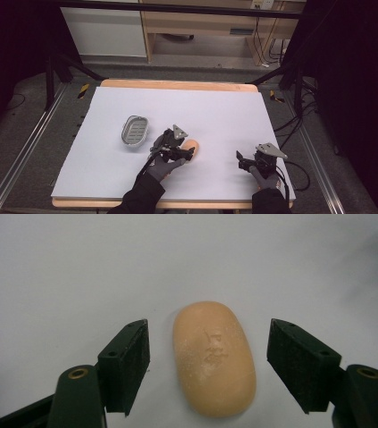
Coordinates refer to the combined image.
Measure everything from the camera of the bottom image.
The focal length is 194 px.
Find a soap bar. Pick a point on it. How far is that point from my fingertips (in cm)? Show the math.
Where the fingertips would meet: at (205, 333), depth ≈ 11.4 cm
Soap bar: at (215, 365), depth ≈ 13.7 cm
Forward = object depth − fingertip depth = 13.7 − 11.4 = 2.3 cm
Right of the fingertips ≈ 0.9 cm
Down from the fingertips ≈ 2.4 cm
Total distance = √(forward² + right² + down²) = √(2.3² + 0.9² + 2.4²) = 3.4 cm
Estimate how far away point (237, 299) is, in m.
0.192
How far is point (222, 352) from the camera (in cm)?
14.1
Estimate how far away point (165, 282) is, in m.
0.202
